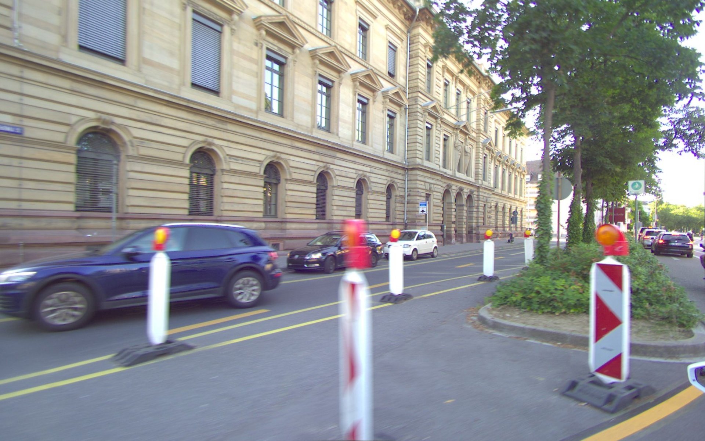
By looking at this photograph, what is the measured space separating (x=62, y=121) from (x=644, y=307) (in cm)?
1428

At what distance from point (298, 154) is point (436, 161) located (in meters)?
14.8

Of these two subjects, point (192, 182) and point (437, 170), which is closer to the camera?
point (192, 182)

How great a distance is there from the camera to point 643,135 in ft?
50.3

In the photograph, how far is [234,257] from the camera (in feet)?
23.2

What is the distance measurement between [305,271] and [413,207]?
15768 mm

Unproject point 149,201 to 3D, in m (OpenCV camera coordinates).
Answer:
(-7.00, -0.69, 12.28)

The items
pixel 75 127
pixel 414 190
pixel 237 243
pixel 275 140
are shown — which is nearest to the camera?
pixel 237 243

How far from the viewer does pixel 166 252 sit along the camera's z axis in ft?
20.8

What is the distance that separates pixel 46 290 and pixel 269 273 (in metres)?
3.56

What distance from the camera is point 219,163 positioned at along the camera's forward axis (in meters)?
14.4

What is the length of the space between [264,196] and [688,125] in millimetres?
20710

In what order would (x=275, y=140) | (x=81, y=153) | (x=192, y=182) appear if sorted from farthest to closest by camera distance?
(x=275, y=140) → (x=192, y=182) → (x=81, y=153)

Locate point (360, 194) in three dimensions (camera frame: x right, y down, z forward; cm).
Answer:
(29, -173, 2290)

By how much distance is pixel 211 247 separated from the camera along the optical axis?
6.76 m

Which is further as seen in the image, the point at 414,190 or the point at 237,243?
the point at 414,190

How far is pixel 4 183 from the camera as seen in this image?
9.34 m

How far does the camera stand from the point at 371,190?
23.1m

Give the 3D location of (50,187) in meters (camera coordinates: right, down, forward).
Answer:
(-8.52, -0.97, 10.09)

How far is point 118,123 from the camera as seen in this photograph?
11.5 m

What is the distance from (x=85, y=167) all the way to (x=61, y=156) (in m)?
1.21

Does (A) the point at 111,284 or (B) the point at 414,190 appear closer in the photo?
(A) the point at 111,284

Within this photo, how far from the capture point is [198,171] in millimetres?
14184
